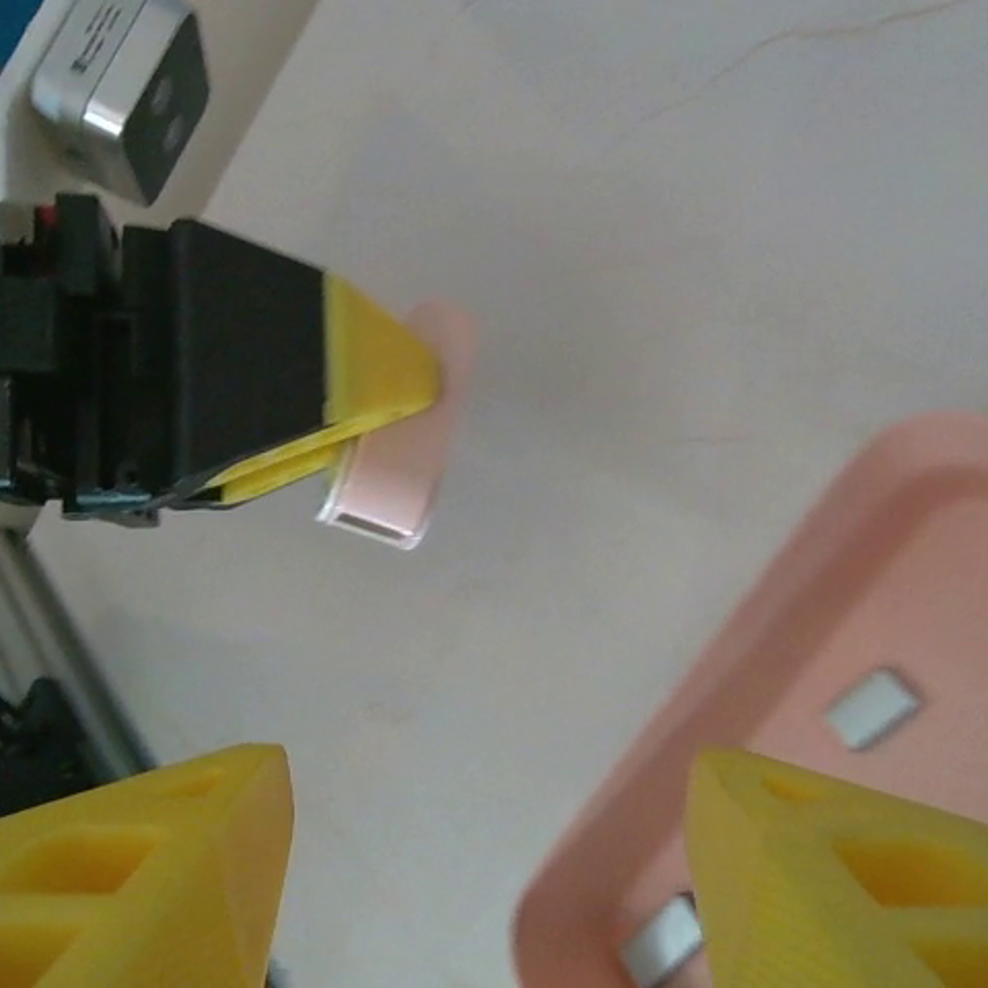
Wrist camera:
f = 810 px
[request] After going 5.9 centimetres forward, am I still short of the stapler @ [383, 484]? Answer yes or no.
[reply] Yes.
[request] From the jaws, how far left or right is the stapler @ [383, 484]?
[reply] Left: 2.6 centimetres.
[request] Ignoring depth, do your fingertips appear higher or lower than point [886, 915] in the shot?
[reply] Higher.
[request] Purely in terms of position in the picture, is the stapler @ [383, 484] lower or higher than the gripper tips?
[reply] Higher.
